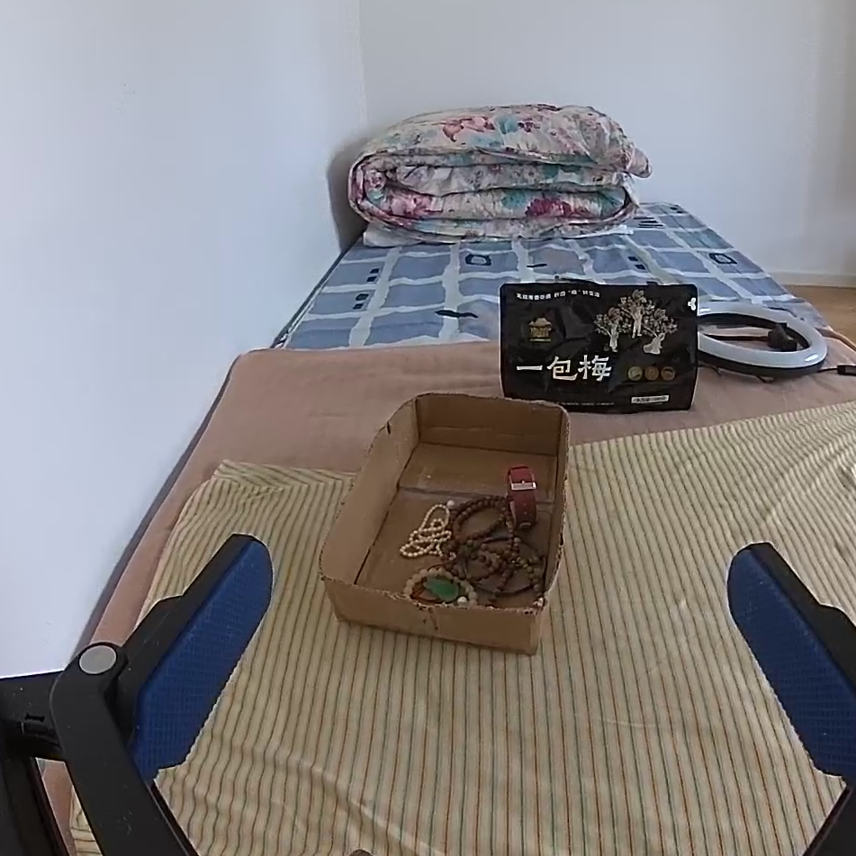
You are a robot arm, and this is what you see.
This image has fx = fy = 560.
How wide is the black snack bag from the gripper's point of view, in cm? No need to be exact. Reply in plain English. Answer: The real width of the black snack bag is roughly 15 cm.
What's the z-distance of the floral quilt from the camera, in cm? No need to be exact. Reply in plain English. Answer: Seen from the camera, the floral quilt lies at a depth of 128 cm.
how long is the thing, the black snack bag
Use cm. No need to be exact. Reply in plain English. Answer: In the real world, the longest dimension of the black snack bag is about 23 cm.
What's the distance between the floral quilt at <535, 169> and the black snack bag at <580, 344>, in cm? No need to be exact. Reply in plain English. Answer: The estimated distance from the black snack bag at <580, 344> to the floral quilt at <535, 169> is 80 cm.
